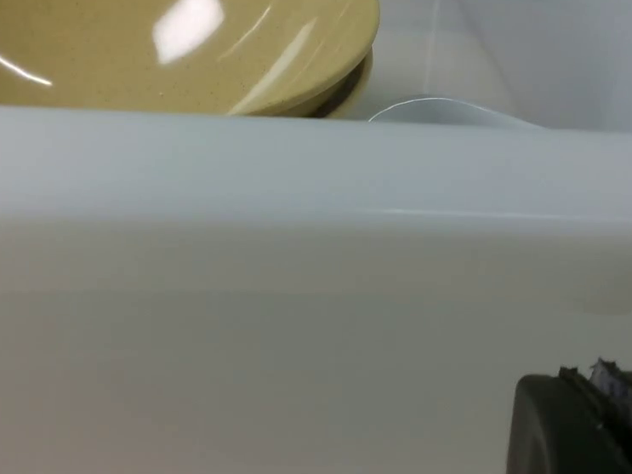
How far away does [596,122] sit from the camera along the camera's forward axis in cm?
36.6

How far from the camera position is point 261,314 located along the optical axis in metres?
0.162

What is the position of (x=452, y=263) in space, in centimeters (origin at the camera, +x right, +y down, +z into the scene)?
(2.6, 0.5, 14.9)

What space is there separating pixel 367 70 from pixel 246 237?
15.4 centimetres

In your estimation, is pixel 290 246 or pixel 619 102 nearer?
pixel 290 246

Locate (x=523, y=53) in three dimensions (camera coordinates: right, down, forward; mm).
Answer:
(122, -108, 457)

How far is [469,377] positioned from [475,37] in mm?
393

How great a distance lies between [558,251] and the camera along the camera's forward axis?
147 millimetres

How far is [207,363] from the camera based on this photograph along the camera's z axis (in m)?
0.177

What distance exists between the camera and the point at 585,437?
3.82 inches

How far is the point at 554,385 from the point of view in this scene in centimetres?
11.1

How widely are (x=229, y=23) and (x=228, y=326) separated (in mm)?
229

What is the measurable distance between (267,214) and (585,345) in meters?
0.086

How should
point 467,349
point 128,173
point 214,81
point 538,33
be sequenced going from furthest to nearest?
1. point 538,33
2. point 214,81
3. point 467,349
4. point 128,173

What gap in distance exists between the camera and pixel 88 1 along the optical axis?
1.188 ft

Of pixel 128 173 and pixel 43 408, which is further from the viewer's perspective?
pixel 43 408

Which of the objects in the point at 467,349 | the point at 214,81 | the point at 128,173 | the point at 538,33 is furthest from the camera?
the point at 538,33

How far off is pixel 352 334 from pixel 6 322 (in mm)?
74

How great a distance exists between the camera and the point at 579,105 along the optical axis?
384 millimetres

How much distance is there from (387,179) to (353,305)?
31mm

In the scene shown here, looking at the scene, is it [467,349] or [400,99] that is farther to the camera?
[400,99]

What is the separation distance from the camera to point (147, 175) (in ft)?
0.461

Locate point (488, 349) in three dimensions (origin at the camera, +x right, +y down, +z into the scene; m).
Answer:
(0.040, 0.026, 0.178)
